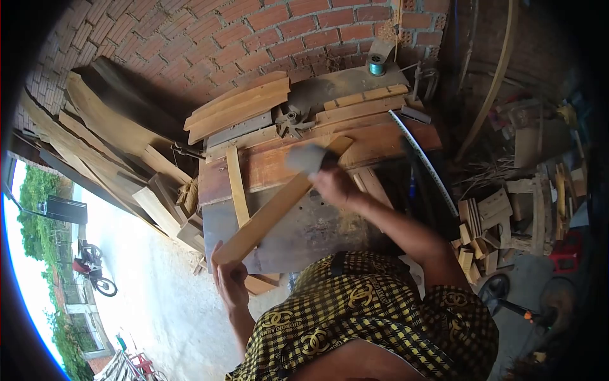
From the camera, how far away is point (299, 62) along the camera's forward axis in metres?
0.903

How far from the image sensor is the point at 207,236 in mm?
692

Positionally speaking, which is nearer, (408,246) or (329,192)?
(408,246)

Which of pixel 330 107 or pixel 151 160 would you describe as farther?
pixel 151 160

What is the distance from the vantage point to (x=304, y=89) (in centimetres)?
68.9

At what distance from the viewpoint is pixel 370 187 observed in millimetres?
505

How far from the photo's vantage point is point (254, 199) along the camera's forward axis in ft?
2.177

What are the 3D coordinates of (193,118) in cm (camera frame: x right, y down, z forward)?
(-51.2, -33.5, 75.2)

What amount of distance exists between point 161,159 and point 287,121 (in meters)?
0.897

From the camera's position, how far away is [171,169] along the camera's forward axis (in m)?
1.038

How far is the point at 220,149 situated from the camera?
70.8 cm

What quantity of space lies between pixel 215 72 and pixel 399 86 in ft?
2.974

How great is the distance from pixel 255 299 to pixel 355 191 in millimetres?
1376

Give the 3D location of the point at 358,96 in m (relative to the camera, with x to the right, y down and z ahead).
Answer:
(0.186, -0.329, 0.608)

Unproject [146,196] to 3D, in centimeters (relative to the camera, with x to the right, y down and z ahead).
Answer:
(-112.1, 3.8, 104.5)

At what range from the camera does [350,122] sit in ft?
1.938

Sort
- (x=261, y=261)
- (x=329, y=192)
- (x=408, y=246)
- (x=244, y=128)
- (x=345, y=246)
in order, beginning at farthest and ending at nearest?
(x=244, y=128), (x=261, y=261), (x=345, y=246), (x=329, y=192), (x=408, y=246)

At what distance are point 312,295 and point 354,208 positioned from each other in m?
0.204

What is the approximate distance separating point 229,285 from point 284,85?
0.645 metres

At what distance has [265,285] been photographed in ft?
4.350

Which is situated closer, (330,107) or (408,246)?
(408,246)

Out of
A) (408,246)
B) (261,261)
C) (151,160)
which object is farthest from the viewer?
(151,160)

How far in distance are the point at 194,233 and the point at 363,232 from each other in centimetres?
92.4
